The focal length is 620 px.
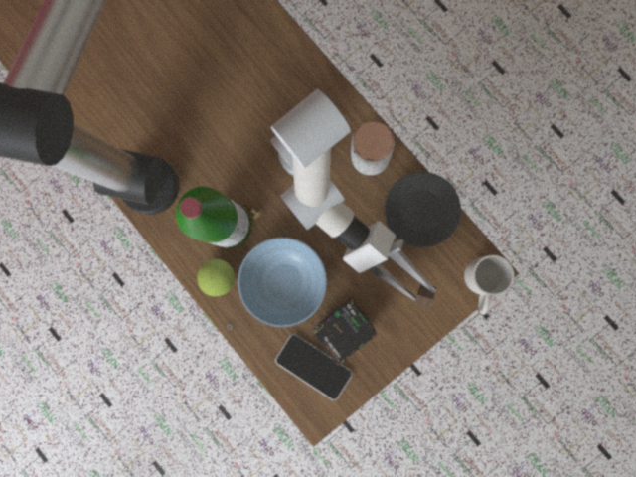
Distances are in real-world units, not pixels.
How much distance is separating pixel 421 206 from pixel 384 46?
2.746ft

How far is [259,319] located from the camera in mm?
1164

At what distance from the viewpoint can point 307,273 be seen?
3.961 feet

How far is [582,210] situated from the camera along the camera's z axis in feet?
5.901

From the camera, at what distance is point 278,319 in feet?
3.875

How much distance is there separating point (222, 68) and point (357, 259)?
0.510 m

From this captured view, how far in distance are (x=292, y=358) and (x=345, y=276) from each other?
0.189 meters

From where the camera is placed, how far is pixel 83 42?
0.788m

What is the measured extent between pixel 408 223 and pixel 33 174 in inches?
50.35

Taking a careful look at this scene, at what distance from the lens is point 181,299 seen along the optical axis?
1845mm

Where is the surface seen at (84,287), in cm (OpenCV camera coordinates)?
(-71.0, 15.0, 186.4)

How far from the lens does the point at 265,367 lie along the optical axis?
120.6 centimetres

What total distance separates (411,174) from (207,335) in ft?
3.011

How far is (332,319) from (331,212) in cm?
17.3

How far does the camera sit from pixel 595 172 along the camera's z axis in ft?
5.920

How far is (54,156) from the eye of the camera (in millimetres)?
749

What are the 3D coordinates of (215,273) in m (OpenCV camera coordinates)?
(-0.194, 0.067, 1.159)

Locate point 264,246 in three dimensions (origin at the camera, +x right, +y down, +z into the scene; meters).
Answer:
(-0.103, 0.017, 1.186)
